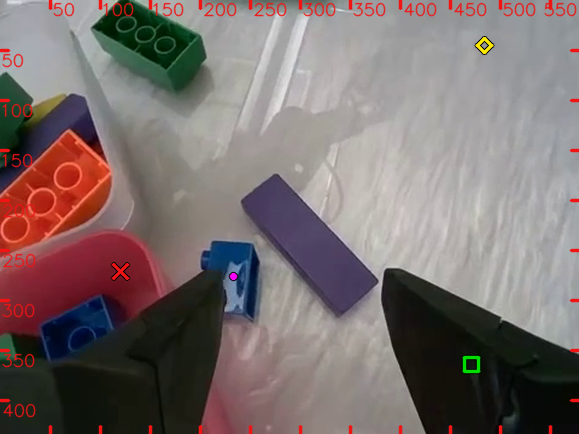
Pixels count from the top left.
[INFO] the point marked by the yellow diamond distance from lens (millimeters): 251
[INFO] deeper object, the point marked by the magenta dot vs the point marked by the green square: point marked by the magenta dot
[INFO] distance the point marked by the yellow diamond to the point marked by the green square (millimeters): 241
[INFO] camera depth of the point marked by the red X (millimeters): 169
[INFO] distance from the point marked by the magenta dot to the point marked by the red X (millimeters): 51
